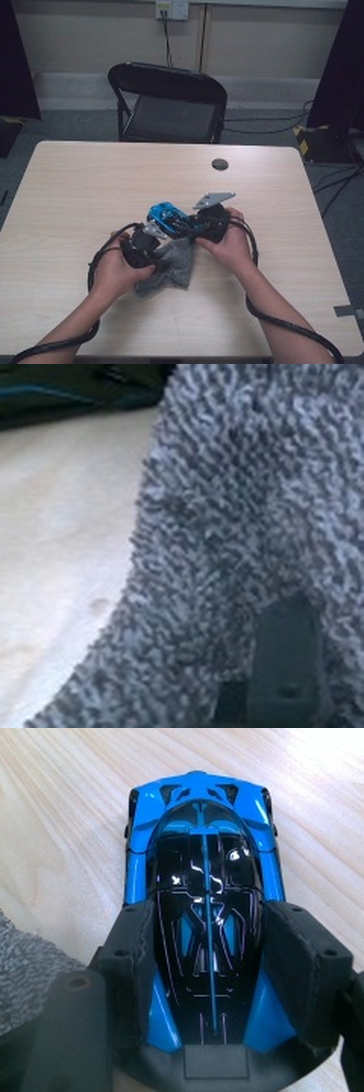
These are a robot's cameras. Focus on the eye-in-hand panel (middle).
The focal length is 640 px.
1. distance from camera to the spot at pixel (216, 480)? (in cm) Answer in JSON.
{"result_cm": 10}
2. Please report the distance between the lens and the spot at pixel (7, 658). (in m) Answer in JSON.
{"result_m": 0.12}
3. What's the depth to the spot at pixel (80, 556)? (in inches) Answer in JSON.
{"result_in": 5}
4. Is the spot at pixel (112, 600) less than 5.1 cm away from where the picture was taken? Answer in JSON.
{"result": false}
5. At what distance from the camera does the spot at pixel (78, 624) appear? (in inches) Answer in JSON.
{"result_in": 5}
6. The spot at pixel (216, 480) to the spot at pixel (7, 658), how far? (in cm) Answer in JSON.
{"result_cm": 6}
